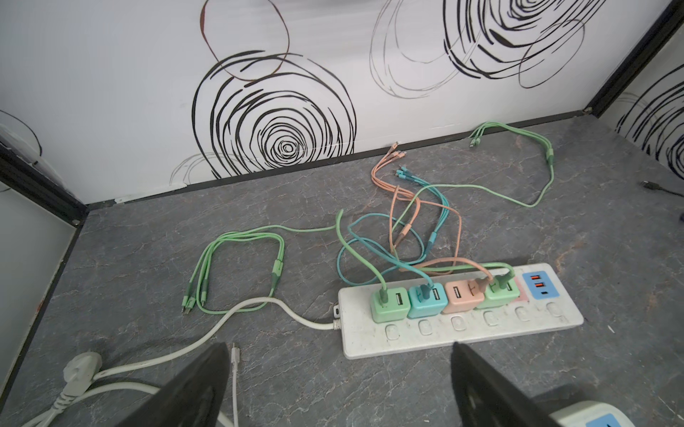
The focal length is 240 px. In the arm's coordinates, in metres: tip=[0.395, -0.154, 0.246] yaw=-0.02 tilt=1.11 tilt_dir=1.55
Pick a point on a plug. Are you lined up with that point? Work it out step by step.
Plug: at (390, 312)
Spot straight below the gripper: (341, 390)
Offset right in the picture ≈ 0.057 m
Offset up in the picture ≈ 0.063 m
Picture right, in the arm's axes = (cos(yaw), sin(yaw)) = (cos(-0.02), sin(-0.02)) = (1.000, -0.020)
Picture up, in the arm's axes = (-sin(yaw), cos(yaw)) = (0.020, 1.000)
Move = offset right × picture right + offset up × picture up = 0.057 × (1.000, -0.020) + 0.063 × (0.020, 1.000) = (0.058, 0.062) m
Goal = tip + move = (0.395, -0.154) + (0.058, 0.062) = (0.453, -0.092) m
Length of the move = √(0.058² + 0.062²) = 0.085 m
Lined up (within 0.02 m)? 0.085 ≥ 0.02, so no
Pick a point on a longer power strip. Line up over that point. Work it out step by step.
Longer power strip: at (545, 310)
Spot straight below the gripper: (341, 390)
Offset right in the picture ≈ 0.261 m
Offset up in the picture ≈ 0.073 m
Picture right, in the arm's axes = (cos(yaw), sin(yaw)) = (cos(-0.02), sin(-0.02)) = (1.000, -0.020)
Picture up, in the arm's axes = (-sin(yaw), cos(yaw)) = (0.020, 1.000)
Move = offset right × picture right + offset up × picture up = 0.261 × (1.000, -0.020) + 0.073 × (0.020, 1.000) = (0.262, 0.068) m
Goal = tip + move = (0.395, -0.154) + (0.262, 0.068) = (0.657, -0.086) m
Length of the move = √(0.262² + 0.068²) = 0.271 m
Lined up before moving (within 0.02 m)? 0.271 ≥ 0.02, so no
